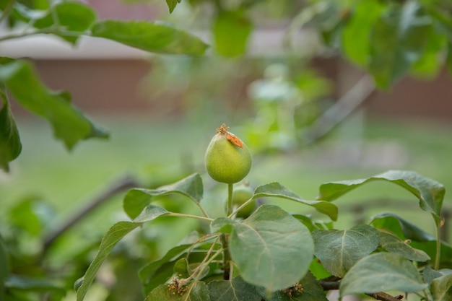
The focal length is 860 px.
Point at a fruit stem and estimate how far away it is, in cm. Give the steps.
Location: (229, 199)
Endpoints: (228, 216), (230, 183)
Span in pixels = √((230 - 228)² + (216 - 183)²) = 33 px
Actual span ≈ 1.5 cm
Distance = focal length × actual span / span in pixels = 860 × 1.5 / 33 = 39.1 cm
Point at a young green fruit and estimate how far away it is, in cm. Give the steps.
Location: (227, 157)
Endpoints: (222, 125), (233, 182)
Span in pixels = √((233 - 222)² + (182 - 125)²) = 58 px
Actual span ≈ 2.7 cm
Distance = focal length × actual span / span in pixels = 860 × 2.7 / 58 = 40.0 cm
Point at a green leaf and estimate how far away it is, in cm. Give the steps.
Location: (401, 179)
Endpoints: (322, 185), (445, 192)
Span in pixels = √((445 - 322)² + (192 - 185)²) = 123 px
Actual span ≈ 6.1 cm
Distance = focal length × actual span / span in pixels = 860 × 6.1 / 123 = 42.7 cm
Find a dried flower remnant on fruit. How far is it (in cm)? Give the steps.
Location: (229, 136)
Endpoints: (219, 127), (242, 147)
Span in pixels = √((242 - 219)² + (147 - 127)²) = 30 px
Actual span ≈ 1.4 cm
Distance = focal length × actual span / span in pixels = 860 × 1.4 / 30 = 40.1 cm
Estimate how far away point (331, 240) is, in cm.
38.5
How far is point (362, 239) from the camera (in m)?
0.385
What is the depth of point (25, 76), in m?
0.455
